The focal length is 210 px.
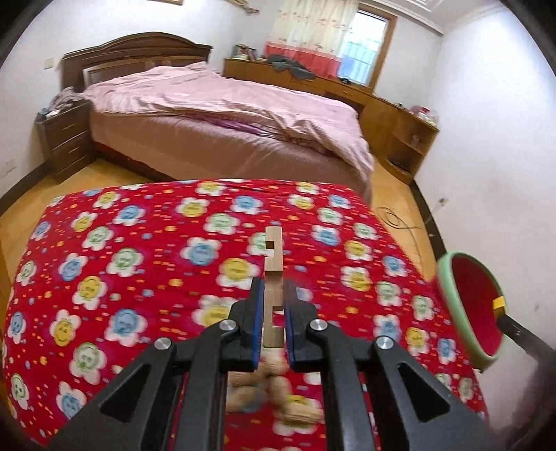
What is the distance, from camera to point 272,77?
100.35 inches

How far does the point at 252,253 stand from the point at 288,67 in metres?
3.194

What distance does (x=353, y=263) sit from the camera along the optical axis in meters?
0.252

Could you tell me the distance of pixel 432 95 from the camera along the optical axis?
71.19 inches

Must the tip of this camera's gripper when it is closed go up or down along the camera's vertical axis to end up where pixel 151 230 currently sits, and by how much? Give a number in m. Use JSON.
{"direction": "up", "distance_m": 0.034}

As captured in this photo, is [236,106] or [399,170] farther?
[399,170]

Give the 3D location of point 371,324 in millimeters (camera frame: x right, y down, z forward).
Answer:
(100, 99, 192)

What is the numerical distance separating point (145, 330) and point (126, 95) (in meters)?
1.556

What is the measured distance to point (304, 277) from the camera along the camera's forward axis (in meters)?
0.222

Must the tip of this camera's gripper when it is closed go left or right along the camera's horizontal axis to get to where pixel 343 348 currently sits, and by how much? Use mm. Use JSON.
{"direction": "right", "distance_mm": 24}

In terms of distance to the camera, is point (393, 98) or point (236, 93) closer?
point (236, 93)

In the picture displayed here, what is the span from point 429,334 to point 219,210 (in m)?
0.313

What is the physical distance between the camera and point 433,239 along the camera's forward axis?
1.360 m

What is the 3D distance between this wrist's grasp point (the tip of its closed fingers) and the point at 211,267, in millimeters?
98

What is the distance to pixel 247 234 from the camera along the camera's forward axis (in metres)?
0.249

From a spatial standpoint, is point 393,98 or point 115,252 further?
point 393,98

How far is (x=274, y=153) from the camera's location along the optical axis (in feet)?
2.636

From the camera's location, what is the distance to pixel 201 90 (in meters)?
1.211

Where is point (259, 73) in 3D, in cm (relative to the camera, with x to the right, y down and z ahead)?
(-24.0, -233.9, 256.3)

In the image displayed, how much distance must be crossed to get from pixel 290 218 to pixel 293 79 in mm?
3073

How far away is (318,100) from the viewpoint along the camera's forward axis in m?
1.658

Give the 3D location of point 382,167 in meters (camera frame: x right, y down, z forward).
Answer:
(1.319, -0.764, 2.317)

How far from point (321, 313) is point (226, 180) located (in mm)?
234

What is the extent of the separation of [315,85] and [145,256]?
123.75 inches

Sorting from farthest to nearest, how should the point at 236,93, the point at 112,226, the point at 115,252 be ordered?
1. the point at 236,93
2. the point at 112,226
3. the point at 115,252

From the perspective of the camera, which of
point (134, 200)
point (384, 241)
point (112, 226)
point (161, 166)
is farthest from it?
point (161, 166)

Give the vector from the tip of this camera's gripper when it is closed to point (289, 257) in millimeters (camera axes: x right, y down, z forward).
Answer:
(17, -4, 108)
